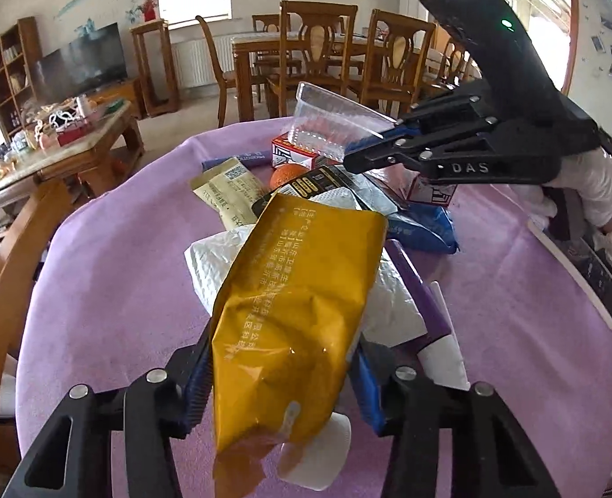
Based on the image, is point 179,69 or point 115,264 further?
point 179,69

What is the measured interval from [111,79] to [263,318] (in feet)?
11.78

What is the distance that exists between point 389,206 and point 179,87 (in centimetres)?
351.9

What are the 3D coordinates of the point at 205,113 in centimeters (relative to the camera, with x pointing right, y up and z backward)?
(-97.5, 136.3, -240.6)

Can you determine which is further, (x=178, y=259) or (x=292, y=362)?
(x=178, y=259)

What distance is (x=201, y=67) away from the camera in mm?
2585

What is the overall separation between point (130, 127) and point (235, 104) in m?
1.07

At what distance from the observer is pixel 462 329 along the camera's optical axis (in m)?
0.15

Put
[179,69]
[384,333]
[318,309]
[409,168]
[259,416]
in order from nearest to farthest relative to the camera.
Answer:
[259,416], [318,309], [384,333], [409,168], [179,69]

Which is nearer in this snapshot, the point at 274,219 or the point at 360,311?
the point at 360,311

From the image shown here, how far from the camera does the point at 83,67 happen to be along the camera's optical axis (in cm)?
187.5

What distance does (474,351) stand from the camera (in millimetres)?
141

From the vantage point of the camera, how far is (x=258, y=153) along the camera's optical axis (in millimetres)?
273

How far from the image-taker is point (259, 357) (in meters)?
0.08

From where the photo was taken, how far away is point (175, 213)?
0.22m

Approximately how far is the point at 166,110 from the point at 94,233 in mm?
3089

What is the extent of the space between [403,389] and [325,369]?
0.086ft

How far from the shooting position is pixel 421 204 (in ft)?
0.69

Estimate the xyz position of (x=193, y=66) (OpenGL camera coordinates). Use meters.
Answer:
(-1.268, 2.168, -2.551)

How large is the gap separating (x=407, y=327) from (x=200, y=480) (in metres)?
0.12

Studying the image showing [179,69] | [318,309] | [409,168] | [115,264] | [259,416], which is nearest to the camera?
[259,416]

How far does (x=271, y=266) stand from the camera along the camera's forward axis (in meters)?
0.10

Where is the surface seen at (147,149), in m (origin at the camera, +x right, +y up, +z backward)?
(-1.277, 0.824, -1.886)
